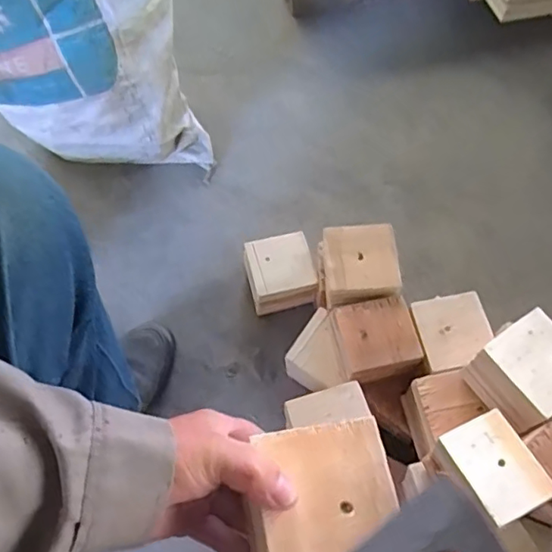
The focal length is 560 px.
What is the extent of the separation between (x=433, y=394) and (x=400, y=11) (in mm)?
978

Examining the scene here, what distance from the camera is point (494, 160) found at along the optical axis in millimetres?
1010

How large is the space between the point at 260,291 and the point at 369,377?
8.31 inches

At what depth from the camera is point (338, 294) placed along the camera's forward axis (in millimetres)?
719

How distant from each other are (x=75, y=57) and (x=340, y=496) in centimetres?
74.0

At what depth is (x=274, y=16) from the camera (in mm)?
1266

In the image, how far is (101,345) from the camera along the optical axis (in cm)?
58.9

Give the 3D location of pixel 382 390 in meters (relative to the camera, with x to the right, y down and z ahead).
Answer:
(0.139, 0.149, 0.722)

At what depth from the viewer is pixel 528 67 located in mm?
1121

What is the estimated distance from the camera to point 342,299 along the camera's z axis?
0.73m

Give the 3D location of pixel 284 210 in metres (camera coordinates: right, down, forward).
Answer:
(0.014, -0.113, 0.954)

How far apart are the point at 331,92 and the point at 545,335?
0.78 m

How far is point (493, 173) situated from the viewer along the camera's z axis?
1008mm

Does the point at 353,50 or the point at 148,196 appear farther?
the point at 353,50

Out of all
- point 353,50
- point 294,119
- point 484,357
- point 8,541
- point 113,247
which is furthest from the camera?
point 353,50

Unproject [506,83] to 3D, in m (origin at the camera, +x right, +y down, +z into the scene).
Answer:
(0.468, -0.390, 1.121)

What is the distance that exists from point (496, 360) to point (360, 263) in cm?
21.2

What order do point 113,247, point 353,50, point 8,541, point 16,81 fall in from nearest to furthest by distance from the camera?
point 8,541 → point 16,81 → point 113,247 → point 353,50

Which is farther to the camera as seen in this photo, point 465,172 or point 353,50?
point 353,50

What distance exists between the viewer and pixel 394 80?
46.32 inches

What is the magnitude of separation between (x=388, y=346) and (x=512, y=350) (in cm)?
15.3

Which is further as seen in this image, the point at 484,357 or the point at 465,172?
the point at 465,172

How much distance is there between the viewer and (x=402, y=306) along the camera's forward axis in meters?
0.70
